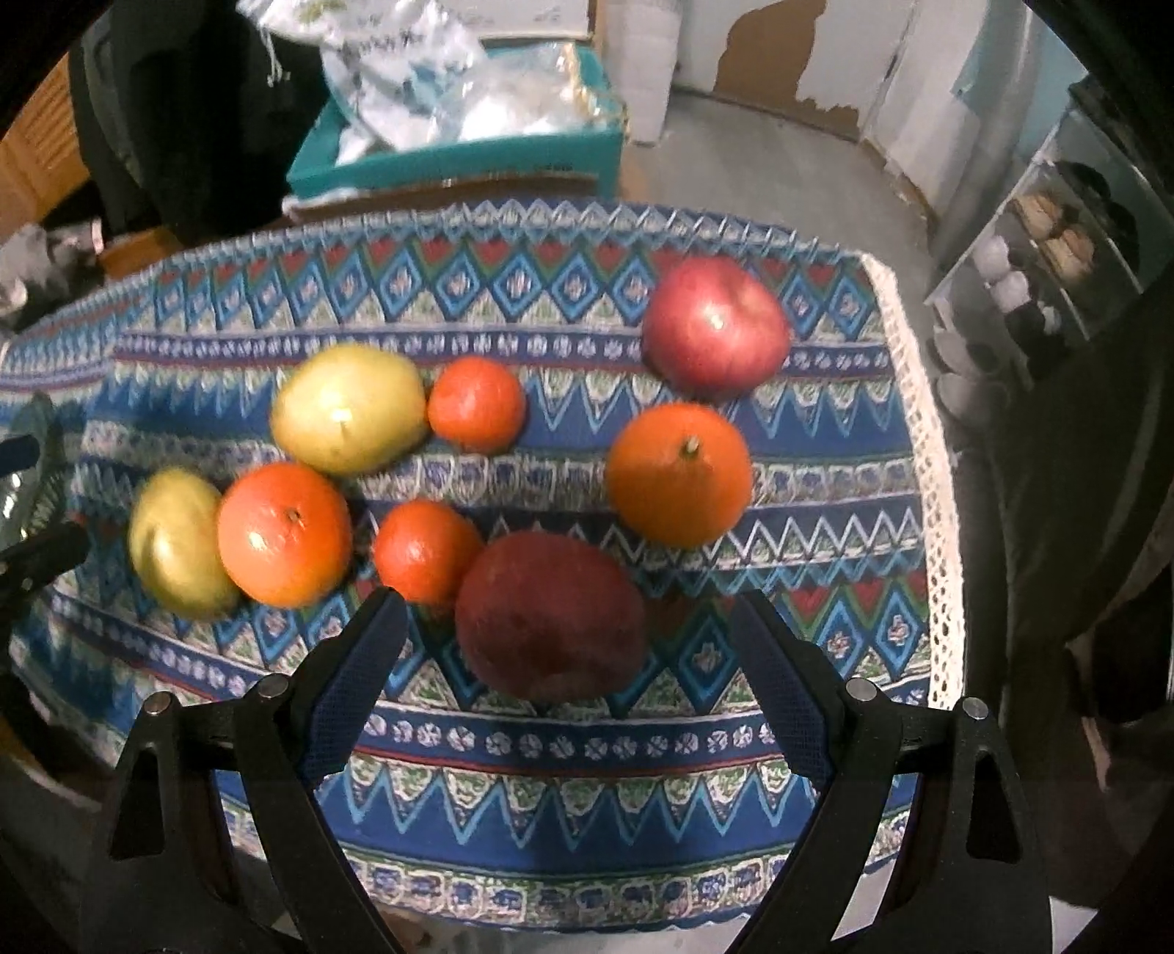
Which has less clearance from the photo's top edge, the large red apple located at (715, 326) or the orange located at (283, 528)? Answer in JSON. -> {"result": "the large red apple"}
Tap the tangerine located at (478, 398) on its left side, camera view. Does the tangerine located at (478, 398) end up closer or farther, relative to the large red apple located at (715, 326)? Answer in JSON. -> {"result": "closer"}
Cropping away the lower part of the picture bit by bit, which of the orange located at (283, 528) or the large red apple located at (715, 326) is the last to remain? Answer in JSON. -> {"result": "the large red apple"}
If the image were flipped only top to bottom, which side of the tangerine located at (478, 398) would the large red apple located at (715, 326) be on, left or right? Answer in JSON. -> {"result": "right"}
